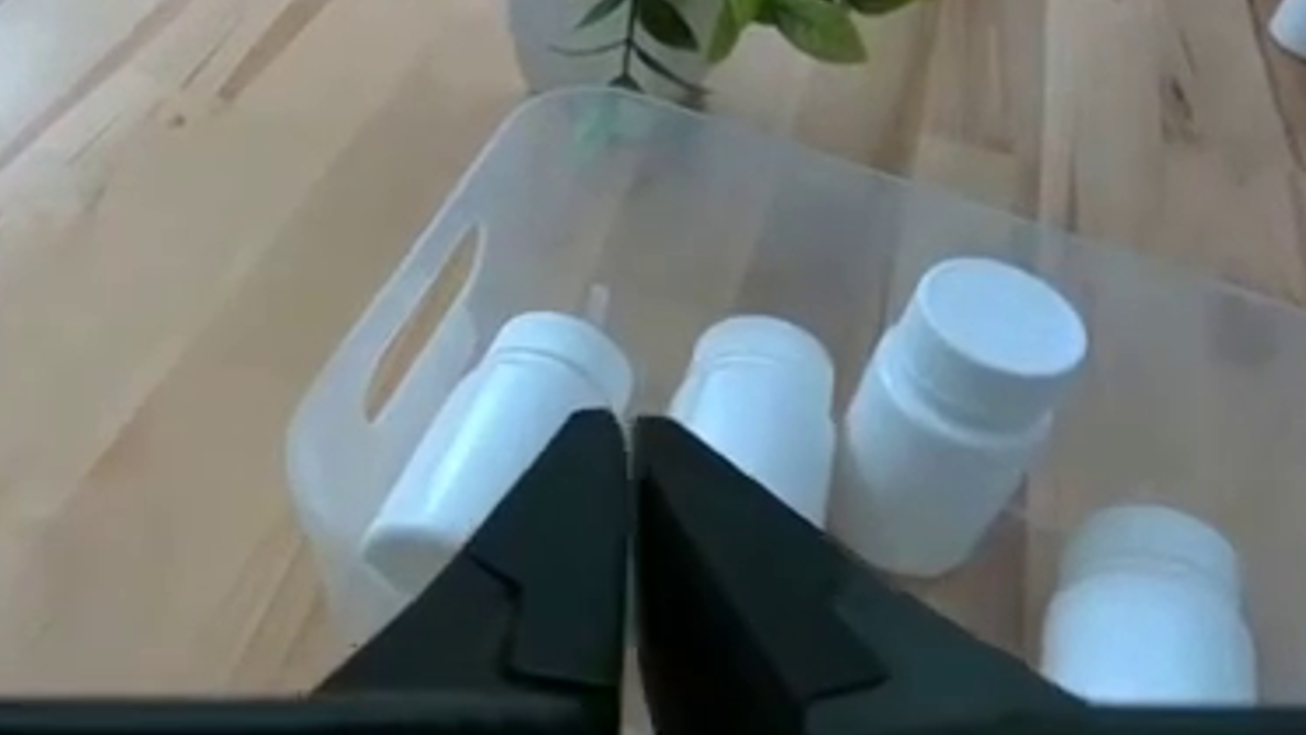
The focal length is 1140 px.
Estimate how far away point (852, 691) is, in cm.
5.9
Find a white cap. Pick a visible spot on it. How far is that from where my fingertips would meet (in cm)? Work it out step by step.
Where the fingertips would meet: pixel (637, 477), depth ≈ 11.0 cm
White cap: pixel (989, 337), depth ≈ 23.9 cm
Ahead = object depth − fingertip depth = 23.9 − 11.0 = 12.9 cm
Right of the fingertips ≈ 8.6 cm
Down from the fingertips ≈ -0.7 cm
Straight-line distance = √(ahead² + right² + down²) = √(12.9² + 8.6² + (-0.7)²) = 15.5 cm
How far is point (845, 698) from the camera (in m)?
0.058
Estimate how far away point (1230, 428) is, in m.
0.324
